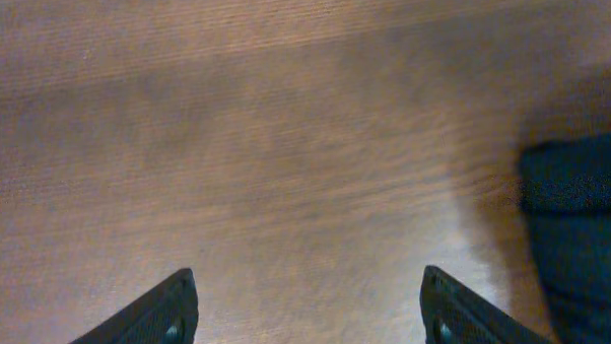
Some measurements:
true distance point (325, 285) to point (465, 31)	16.9 cm
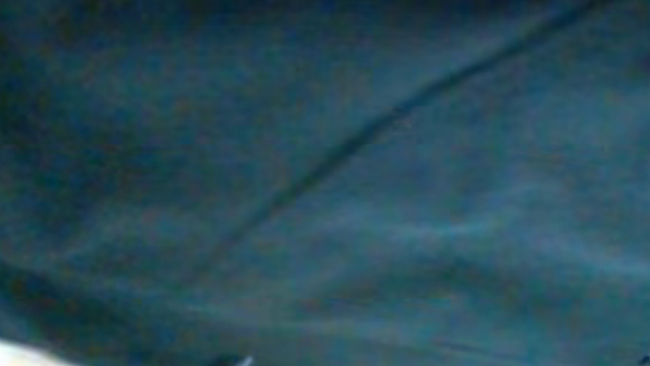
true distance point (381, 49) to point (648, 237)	7.9 cm
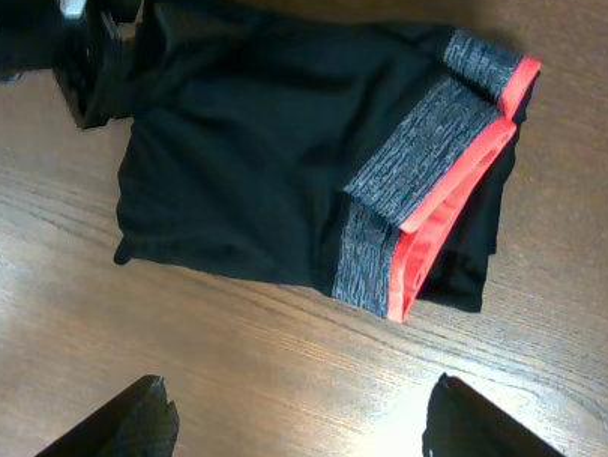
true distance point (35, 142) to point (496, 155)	30.5 cm
